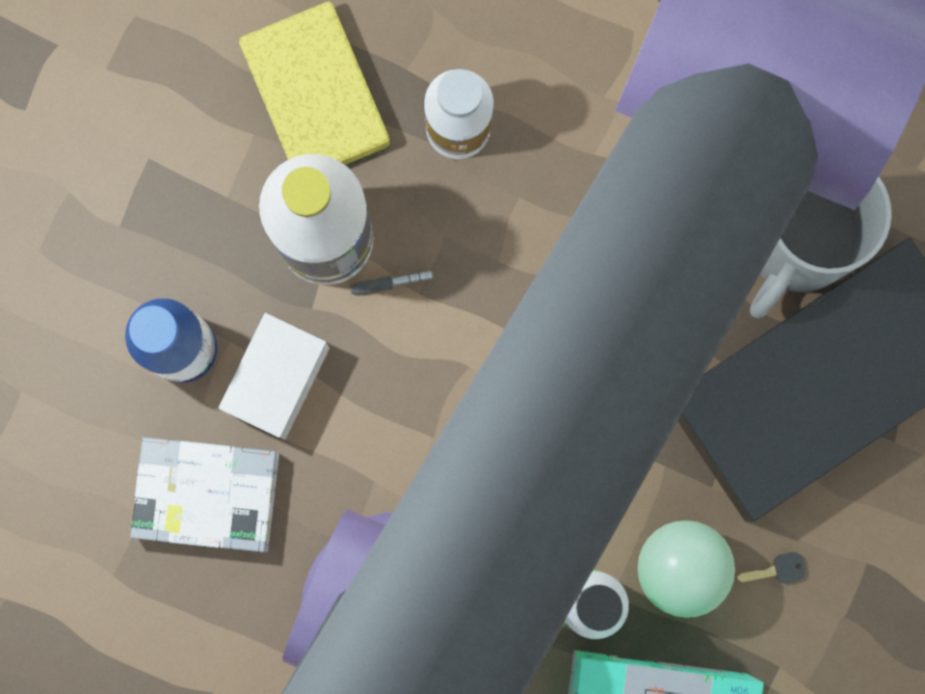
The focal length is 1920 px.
Between the sponge located at [315, 88] and point [373, 648], the lens is nearest to point [373, 648].
The estimated depth of the plug located at [387, 282] from the camera is 1.4 metres.
From the look of it, point [177, 406] is 1.4 metres from the camera.
The distance between the lens and the box located at [815, 386] is 1.3 metres.
From the viewpoint, the key located at [779, 570] is farther than point [853, 102] by approximately 0.6 metres.
Measured from the camera, point [269, 647] is 1.4 metres away.
The camera sees point [32, 621] at a depth of 1.4 metres.
The Euclidean distance from the sponge located at [315, 88] to the key located at [779, 570] measures 0.5 metres.
